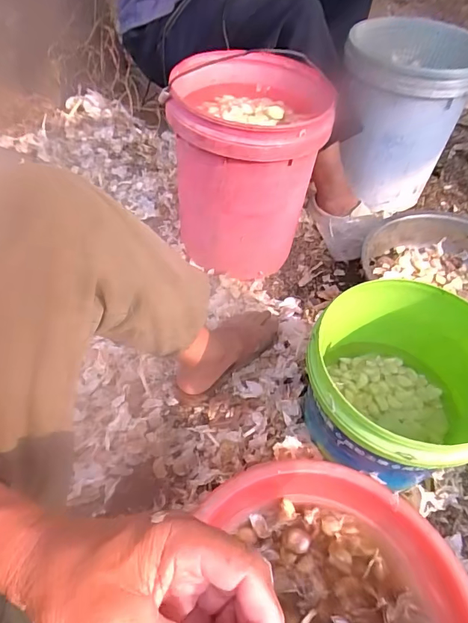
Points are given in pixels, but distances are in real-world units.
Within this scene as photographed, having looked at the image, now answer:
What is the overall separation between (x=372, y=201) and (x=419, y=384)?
60.2 centimetres

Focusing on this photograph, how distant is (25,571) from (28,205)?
269mm

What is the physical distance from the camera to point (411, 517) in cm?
55.9

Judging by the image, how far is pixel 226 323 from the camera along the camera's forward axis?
0.851 m

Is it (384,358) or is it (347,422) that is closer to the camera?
(347,422)

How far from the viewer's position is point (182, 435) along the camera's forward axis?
0.734 meters

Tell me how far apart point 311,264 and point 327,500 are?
582 mm

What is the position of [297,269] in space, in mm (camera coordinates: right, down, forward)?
(153, -102, 1016)

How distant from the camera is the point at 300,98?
87.1 cm

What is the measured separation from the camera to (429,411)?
0.690 m

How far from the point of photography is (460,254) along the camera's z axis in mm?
1014

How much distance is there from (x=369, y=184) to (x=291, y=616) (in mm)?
961

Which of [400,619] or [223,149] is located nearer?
[400,619]

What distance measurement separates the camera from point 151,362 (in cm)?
79.7

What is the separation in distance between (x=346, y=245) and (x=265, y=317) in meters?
0.325

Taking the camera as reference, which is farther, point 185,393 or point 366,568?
point 185,393

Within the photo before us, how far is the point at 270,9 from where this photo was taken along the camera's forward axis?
2.807 feet

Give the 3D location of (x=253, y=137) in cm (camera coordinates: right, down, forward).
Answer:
(3.2, -28.1, 68.1)

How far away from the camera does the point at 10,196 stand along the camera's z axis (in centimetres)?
35.9

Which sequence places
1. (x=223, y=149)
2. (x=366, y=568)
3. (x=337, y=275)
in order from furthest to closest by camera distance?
(x=337, y=275)
(x=223, y=149)
(x=366, y=568)

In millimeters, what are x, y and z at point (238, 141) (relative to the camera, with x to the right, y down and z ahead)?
(7, -278, 690)

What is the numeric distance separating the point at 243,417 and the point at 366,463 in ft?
0.723

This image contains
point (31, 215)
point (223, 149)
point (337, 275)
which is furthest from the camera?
point (337, 275)
